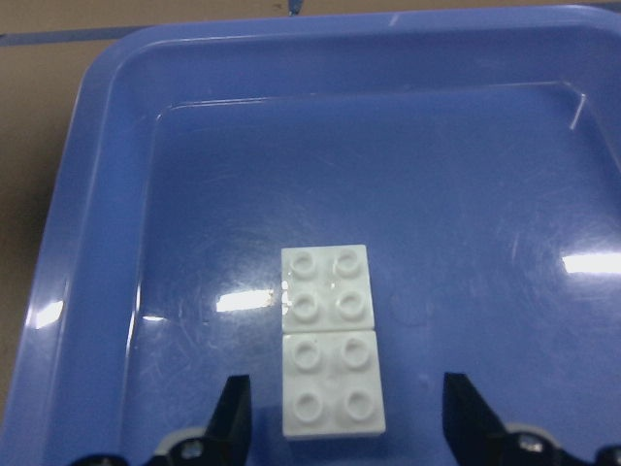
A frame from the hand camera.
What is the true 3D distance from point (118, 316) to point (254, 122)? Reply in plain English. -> About 11.0 centimetres apart.
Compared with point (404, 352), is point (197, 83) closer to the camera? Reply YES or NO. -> NO
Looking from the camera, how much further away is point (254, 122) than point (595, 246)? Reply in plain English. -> by 3.5 centimetres
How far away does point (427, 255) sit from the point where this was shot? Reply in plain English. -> Roughly 18.7 centimetres from the viewpoint.
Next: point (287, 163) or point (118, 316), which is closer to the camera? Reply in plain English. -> The nearer one is point (118, 316).
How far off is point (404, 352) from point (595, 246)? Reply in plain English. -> I'd say 9.5 centimetres.
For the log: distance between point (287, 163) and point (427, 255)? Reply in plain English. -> They're about 7.7 centimetres apart.
